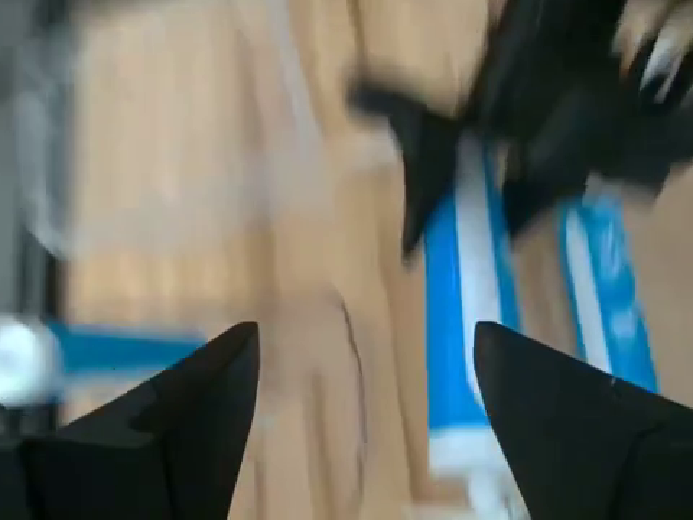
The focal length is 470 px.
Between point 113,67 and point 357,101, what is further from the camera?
point 113,67

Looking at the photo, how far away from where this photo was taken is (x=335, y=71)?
1.671ft

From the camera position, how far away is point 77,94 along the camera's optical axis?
59.4cm

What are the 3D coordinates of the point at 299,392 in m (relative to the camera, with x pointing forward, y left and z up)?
(0.446, 0.046, -0.127)

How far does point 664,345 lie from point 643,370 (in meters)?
0.057

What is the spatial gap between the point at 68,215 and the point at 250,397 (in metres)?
0.568

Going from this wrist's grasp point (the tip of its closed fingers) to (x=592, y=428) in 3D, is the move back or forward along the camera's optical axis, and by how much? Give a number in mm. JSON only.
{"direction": "back", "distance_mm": 42}

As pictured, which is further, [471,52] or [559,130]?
[471,52]

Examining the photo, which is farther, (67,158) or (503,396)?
(67,158)

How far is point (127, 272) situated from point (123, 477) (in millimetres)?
524

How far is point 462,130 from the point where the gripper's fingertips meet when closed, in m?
0.175

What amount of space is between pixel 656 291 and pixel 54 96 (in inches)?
28.42

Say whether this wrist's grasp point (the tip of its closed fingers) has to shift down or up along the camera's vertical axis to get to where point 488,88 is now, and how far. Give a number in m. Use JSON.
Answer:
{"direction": "up", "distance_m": 0.107}

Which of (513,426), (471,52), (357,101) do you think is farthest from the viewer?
(471,52)

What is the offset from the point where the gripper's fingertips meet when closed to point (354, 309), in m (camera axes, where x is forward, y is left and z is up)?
(0.340, -0.002, -0.028)

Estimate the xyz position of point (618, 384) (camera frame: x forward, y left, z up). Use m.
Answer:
(0.074, -0.043, -0.020)

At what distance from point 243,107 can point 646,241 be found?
0.423m

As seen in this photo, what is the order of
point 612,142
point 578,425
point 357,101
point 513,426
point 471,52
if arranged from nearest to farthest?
point 578,425, point 513,426, point 612,142, point 357,101, point 471,52

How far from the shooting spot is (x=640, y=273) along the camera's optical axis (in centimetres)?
40.0

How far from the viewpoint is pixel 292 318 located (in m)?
0.462

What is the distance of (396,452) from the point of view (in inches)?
16.31

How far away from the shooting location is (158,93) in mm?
563

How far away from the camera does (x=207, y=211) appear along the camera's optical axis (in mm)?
511

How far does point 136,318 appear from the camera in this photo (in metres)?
0.505

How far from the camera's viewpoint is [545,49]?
0.733 ft

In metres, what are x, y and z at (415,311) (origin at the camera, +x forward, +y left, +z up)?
(0.437, -0.063, -0.048)

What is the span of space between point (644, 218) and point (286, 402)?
1.178 ft
